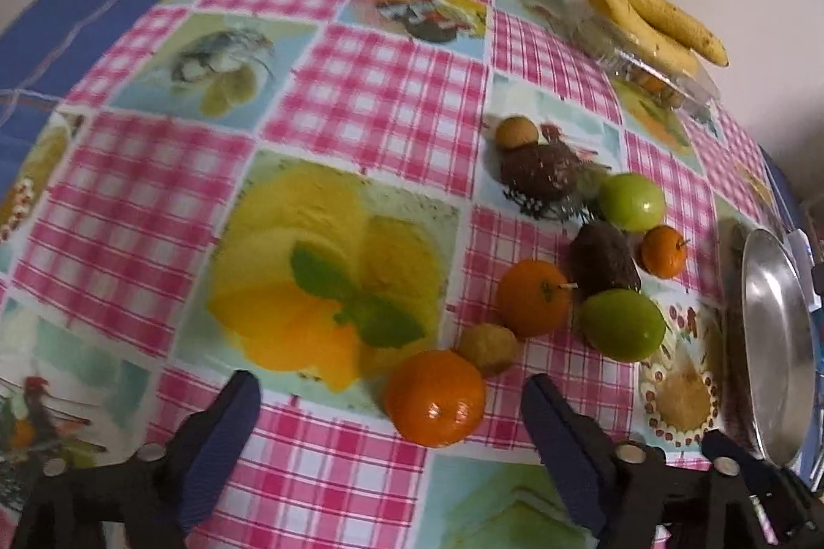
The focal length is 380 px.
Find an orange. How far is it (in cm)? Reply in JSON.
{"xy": [437, 394], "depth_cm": 13.2}
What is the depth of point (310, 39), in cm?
22.7
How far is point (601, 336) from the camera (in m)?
0.166
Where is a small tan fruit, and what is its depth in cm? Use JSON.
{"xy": [488, 347], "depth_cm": 15.4}
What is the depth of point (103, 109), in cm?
18.0
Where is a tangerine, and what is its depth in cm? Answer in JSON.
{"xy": [661, 247], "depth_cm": 19.3}
